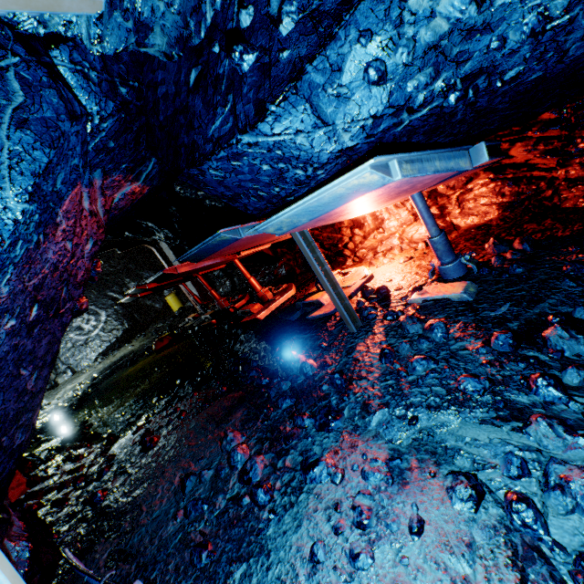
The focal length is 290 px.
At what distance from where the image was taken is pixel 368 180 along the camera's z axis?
2.22m

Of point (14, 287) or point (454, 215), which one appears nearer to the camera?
point (14, 287)

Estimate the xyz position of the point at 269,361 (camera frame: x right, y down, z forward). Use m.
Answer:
(-0.40, 1.24, 5.17)

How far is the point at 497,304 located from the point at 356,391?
76.1 inches

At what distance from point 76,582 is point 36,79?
4246 mm

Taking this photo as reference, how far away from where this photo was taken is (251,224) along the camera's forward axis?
4.25 meters

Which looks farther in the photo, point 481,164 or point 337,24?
point 481,164

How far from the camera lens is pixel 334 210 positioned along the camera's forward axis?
2.83 meters

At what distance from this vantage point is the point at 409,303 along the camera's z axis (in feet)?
14.2

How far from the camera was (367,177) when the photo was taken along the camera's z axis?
2180 mm

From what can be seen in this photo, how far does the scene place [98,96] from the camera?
2084 mm

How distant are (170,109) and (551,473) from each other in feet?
12.1

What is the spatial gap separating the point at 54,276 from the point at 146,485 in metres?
3.00

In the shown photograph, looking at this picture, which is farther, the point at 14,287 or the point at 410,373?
the point at 410,373

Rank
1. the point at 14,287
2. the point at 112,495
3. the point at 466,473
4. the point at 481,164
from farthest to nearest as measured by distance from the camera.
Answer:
the point at 112,495 → the point at 481,164 → the point at 466,473 → the point at 14,287

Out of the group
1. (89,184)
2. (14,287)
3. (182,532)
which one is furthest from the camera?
(182,532)

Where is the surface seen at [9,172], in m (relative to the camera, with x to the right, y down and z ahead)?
(-1.50, -0.63, 1.55)

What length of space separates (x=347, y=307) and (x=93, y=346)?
1527 cm

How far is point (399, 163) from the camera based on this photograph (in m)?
2.22

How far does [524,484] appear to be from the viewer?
1884 millimetres

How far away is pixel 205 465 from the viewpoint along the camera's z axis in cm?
351

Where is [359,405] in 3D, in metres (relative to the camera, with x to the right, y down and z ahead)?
(0.72, 1.21, 3.11)

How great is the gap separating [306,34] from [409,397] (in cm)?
292
